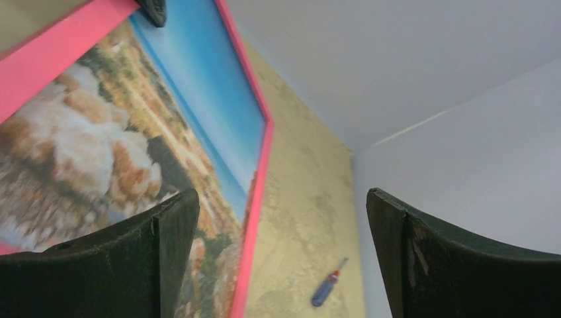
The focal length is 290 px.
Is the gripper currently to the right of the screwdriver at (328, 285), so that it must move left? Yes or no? No.
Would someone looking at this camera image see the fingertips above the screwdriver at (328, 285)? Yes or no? Yes.
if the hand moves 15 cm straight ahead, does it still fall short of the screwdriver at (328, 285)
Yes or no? No.
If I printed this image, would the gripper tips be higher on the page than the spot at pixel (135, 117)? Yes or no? No.
